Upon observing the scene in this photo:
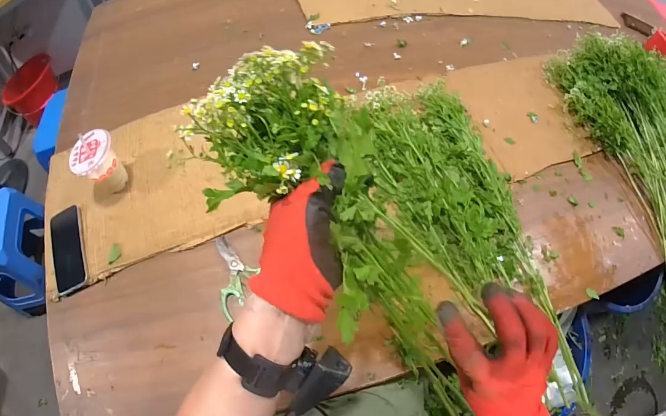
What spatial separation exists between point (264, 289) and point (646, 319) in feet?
6.04

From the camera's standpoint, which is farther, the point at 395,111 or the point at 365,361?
the point at 395,111

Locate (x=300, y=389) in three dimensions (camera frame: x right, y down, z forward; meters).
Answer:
(-0.032, 0.155, 0.299)

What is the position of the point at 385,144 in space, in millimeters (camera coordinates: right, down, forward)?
(91, -113, 653)

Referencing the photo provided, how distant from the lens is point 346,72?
76.8 cm

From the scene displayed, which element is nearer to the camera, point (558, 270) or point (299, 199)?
point (299, 199)

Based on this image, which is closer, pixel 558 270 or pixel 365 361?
pixel 365 361

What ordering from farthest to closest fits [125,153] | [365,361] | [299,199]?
[125,153]
[365,361]
[299,199]

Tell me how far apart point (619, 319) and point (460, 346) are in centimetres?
156.5

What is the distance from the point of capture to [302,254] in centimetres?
27.9

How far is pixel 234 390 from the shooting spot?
0.903 ft

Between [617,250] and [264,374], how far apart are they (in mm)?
732

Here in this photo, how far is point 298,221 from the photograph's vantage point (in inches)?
11.10

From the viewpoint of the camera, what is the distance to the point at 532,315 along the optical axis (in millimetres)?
269

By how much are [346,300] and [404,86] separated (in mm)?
587

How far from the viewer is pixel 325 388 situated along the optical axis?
0.30m

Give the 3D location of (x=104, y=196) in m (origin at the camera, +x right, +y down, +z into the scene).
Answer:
(-0.425, -0.034, 0.611)

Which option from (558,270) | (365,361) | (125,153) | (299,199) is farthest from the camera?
(125,153)

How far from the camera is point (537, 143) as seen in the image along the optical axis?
0.71m

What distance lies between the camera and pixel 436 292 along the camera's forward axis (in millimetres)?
575

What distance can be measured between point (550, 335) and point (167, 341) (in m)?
0.53

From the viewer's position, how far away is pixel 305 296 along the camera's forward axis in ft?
0.92

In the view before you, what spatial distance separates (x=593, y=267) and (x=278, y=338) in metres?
0.64
